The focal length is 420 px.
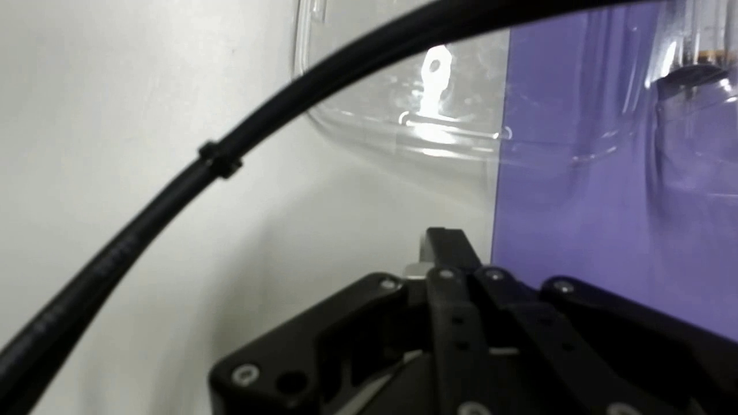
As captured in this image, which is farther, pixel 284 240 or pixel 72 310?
pixel 284 240

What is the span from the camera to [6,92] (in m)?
0.148

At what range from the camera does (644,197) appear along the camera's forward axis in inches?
8.07

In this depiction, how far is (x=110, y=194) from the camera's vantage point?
6.01 inches

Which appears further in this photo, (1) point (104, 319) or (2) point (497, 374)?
(1) point (104, 319)

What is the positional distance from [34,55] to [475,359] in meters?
0.177

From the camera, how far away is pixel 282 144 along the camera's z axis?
0.168 m

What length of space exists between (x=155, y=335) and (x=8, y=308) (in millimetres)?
47

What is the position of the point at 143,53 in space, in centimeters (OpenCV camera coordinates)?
(-8.6, -5.9, 15.9)

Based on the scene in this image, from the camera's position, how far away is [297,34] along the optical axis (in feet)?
0.565

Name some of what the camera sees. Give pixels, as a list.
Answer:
- black cable [190, 172]

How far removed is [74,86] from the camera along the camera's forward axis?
0.153 m

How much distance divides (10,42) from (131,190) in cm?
6.5

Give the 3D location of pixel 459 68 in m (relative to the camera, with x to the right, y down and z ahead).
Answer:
(0.039, -0.062, 0.187)

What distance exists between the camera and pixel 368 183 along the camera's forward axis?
175 millimetres

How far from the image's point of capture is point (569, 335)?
3.67 inches

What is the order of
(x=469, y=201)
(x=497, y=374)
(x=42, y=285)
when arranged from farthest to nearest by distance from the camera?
(x=469, y=201), (x=42, y=285), (x=497, y=374)

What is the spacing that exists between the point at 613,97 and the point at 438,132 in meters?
0.093
